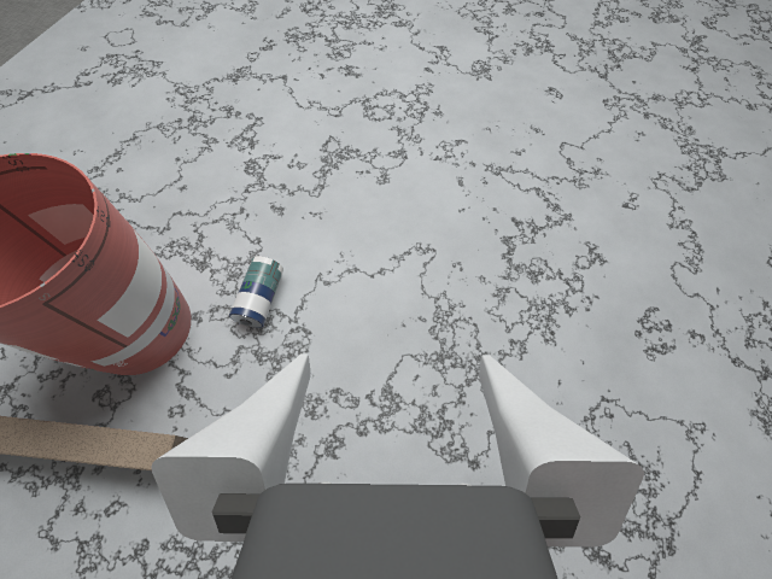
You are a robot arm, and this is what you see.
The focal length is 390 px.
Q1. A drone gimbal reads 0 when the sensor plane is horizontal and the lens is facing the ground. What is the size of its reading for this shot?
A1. roughly 26°

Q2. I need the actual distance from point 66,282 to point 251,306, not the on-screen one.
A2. roughly 12.0 cm

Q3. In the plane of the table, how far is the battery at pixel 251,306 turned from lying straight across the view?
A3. roughly 78°

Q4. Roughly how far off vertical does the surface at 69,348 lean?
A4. roughly 2°

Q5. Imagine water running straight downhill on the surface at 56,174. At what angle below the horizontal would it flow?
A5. roughly 90°

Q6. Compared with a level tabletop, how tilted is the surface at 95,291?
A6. roughly 89°

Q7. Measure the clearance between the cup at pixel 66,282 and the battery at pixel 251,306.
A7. roughly 3.1 cm

